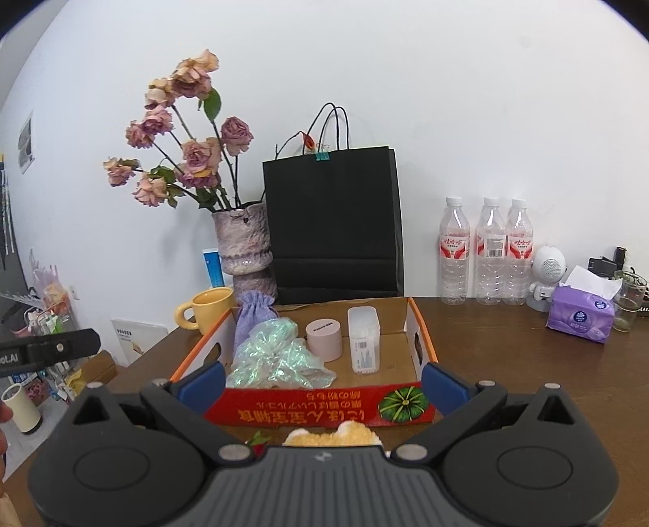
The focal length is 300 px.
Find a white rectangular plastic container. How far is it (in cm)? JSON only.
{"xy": [364, 339], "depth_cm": 40.6}
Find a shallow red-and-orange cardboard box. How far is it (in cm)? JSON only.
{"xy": [321, 410], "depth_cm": 32.5}
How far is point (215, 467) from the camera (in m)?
0.052
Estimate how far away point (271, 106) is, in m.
0.602
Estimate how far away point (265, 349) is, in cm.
43.1
